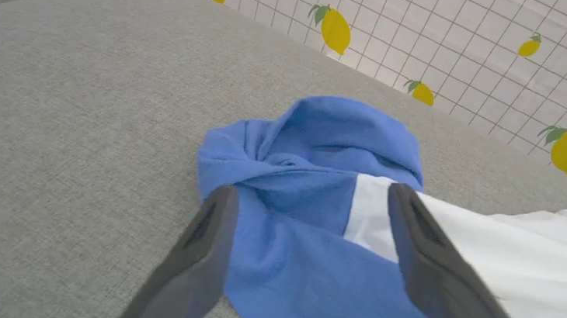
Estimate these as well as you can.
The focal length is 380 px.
**Question:** Let me know the depth of the spot at pixel [564, 151].
**Answer:** Roughly 31.3in.

**Question:** Please determine whether the spot at pixel [43, 202] is closer to the camera than the spot at pixel [241, 116]. Write 1 for yes and 0 for no.
**Answer:** 1

**Question:** Depth check: which is nearer the camera, the spot at pixel [275, 155] or the spot at pixel [245, 242]?
**Answer:** The spot at pixel [245, 242] sits closer.

**Question:** Let me check the distance from the spot at pixel [241, 116] to the spot at pixel [564, 151].
**Answer:** Close to 32.3in.

**Question:** Depth order question: does the spot at pixel [196, 38] come after the spot at pixel [190, 251] going away from the camera? Write 1 for yes and 0 for no.
**Answer:** 1

